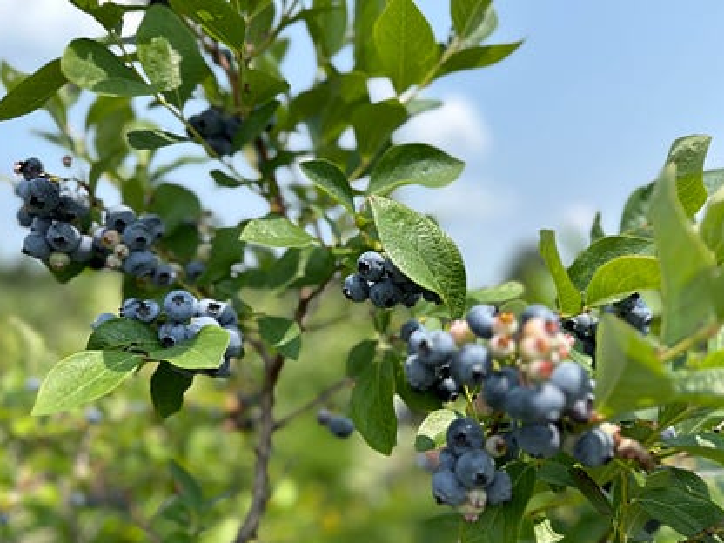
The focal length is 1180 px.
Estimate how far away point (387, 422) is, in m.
0.42
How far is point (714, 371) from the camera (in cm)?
31.2
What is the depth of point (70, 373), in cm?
36.2
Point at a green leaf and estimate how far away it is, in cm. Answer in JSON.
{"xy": [679, 263], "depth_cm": 30.1}
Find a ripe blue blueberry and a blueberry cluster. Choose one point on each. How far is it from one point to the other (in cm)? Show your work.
Ripe blue blueberry: at (535, 402), depth ≈ 31.3 cm
Blueberry cluster: at (514, 378), depth ≈ 32.4 cm
Difference across the image ≈ 0.7 cm
Depth difference = 32.4 - 31.3 = 1.1 cm
Straight-line distance = √(difference across the image² + depth difference²) = √(0.7² + 1.1²) = 1.3 cm
